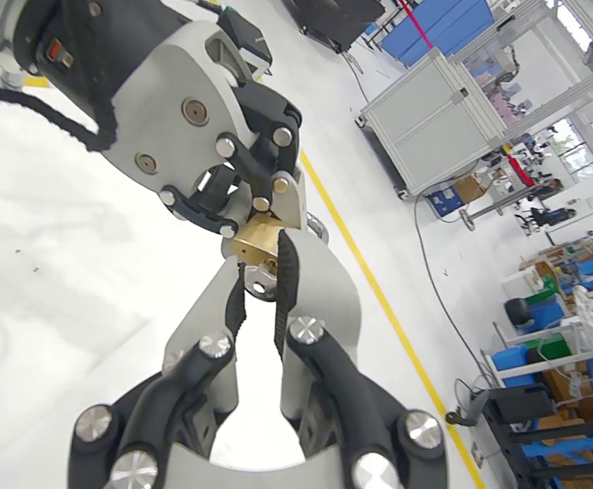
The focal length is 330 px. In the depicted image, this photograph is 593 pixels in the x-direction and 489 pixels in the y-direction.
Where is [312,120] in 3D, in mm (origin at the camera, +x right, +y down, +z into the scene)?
(142, -958, 2572)

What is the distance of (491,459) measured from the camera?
7.048ft

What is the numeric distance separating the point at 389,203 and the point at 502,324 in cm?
183.9

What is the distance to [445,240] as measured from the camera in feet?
11.328

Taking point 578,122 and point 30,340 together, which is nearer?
point 30,340

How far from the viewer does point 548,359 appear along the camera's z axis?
2.789 m

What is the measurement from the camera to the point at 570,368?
8.415 ft

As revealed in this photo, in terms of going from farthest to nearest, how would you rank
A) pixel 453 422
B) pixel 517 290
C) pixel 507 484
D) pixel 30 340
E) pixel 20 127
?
pixel 517 290, pixel 507 484, pixel 453 422, pixel 20 127, pixel 30 340

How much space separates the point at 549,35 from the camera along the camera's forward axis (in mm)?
2565

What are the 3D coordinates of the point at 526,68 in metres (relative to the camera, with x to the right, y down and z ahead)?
(1.771, -1.350, 2.678)

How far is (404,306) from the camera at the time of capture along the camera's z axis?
7.348 feet

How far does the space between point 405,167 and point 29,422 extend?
3174 mm

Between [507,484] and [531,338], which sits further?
[531,338]

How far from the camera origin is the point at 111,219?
1.111ft

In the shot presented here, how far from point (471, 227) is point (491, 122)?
2.005 meters

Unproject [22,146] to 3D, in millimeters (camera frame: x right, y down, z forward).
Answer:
(-286, -106, 298)

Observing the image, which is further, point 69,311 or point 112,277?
point 112,277

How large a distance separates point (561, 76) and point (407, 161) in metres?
1.216

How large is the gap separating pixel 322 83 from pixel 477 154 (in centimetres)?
145.4

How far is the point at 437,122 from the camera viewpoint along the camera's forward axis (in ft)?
9.268

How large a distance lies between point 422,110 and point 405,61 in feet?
14.293

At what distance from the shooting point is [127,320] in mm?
306

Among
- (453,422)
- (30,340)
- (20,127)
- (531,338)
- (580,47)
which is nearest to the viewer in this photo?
(30,340)
